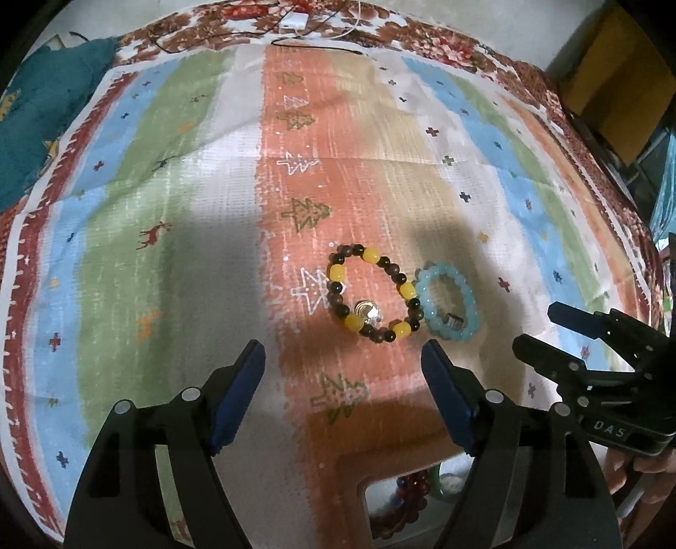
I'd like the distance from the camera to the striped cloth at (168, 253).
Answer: Approximately 18.1 cm.
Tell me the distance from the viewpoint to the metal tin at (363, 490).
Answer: Approximately 9.4 cm.
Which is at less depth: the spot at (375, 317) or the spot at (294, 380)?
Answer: The spot at (294, 380).
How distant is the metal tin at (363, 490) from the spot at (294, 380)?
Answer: Approximately 9.0 cm.
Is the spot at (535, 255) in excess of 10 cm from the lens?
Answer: Yep.
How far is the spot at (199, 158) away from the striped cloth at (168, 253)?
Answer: Approximately 10.4 cm.
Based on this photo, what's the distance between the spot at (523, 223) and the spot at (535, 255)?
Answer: Approximately 4.9 cm.
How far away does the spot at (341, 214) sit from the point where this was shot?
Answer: Approximately 22.8 cm.
